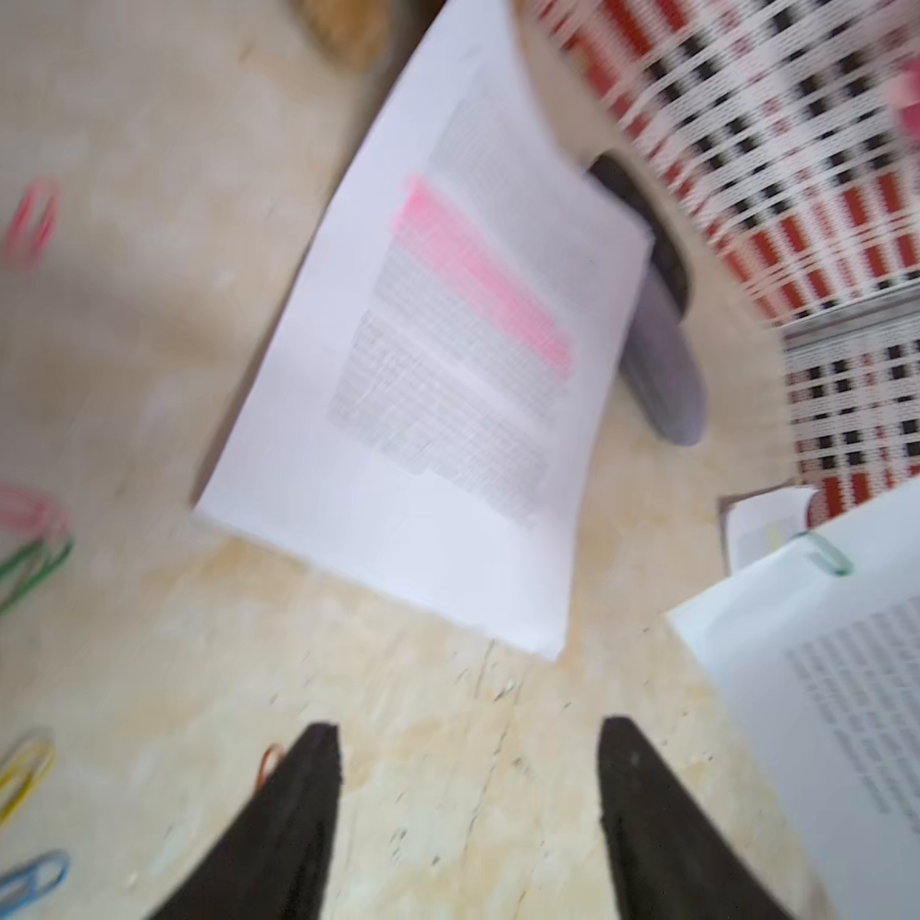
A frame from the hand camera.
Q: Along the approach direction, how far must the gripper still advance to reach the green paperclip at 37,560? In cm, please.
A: Approximately 5.8 cm.
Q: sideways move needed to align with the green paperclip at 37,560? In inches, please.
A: I'd say 4.9 in left.
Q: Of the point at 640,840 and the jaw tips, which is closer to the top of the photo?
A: The jaw tips are nearer the top of the photo than the point at 640,840.
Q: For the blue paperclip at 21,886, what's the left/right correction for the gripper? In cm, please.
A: 11.7 cm left or so.
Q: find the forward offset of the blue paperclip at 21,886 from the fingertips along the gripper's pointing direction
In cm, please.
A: The blue paperclip at 21,886 is 1.1 cm ahead.
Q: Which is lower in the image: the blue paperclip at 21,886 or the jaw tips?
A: The blue paperclip at 21,886 is lower in the image.
